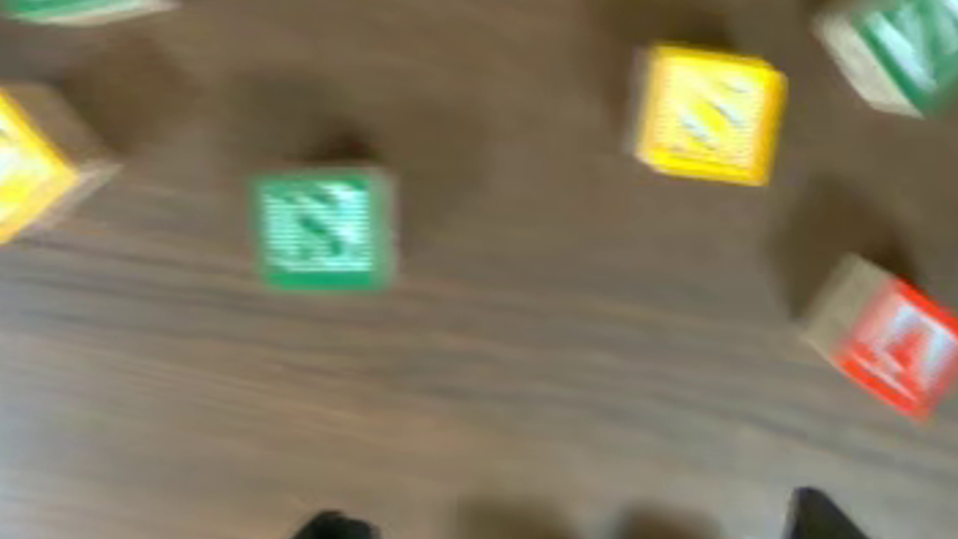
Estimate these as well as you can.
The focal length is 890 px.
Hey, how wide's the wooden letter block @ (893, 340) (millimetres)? 29 mm.
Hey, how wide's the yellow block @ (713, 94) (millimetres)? 36 mm.
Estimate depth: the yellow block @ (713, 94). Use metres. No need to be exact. 0.23 m.
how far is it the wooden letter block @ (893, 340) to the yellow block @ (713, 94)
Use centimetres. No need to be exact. 9 cm.
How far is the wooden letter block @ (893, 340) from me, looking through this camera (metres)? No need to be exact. 0.25 m.
